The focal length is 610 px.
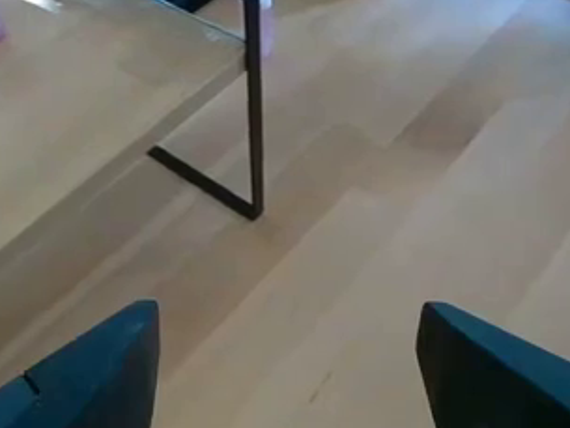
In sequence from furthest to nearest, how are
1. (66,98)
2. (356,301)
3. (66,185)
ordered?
(356,301) > (66,98) > (66,185)

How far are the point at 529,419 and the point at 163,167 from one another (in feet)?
1.366

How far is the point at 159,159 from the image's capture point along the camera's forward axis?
0.469 meters

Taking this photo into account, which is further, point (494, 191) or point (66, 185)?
point (494, 191)

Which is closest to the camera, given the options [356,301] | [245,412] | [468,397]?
[468,397]

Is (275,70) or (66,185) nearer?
(66,185)

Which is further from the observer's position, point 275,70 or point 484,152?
point 275,70

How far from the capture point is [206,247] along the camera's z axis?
420 millimetres

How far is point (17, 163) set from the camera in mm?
268

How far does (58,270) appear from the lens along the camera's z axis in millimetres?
405

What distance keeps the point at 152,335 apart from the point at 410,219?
35.6 centimetres

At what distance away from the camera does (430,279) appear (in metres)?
0.408

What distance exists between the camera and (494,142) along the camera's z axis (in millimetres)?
486

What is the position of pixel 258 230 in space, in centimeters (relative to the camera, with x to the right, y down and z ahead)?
(-1.9, 1.2, 43.0)

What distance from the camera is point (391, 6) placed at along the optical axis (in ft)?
1.965

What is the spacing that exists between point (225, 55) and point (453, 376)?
0.836 feet

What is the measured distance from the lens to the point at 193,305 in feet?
1.281

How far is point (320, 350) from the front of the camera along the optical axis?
37.4 cm

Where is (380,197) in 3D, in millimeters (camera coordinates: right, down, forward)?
(68, -12, 451)

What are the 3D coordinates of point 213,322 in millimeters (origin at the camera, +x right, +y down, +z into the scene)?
(-46, 70, 384)

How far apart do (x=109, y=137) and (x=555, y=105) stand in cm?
38.6

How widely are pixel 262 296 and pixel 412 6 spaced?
0.351m

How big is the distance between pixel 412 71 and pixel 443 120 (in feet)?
0.204
